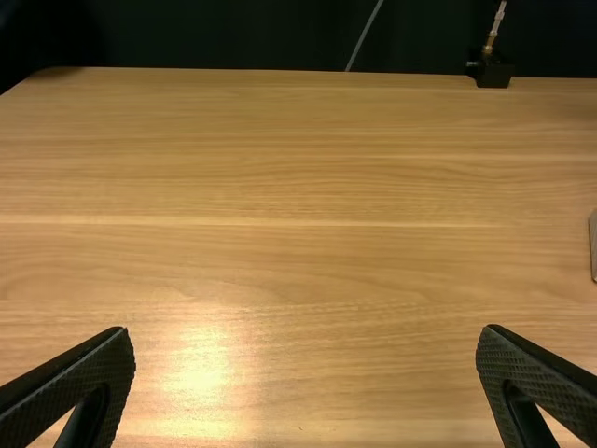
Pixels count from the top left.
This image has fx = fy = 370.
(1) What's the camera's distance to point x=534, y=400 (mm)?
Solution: Approximately 63 millimeters.
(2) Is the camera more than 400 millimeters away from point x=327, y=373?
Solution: no
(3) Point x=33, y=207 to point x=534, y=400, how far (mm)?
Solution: Estimated: 381 millimeters.
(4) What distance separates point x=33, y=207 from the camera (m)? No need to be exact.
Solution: I'd estimate 0.32 meters.
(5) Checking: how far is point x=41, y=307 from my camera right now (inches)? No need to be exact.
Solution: It's about 10 inches away.
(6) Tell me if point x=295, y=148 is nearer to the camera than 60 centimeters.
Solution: yes
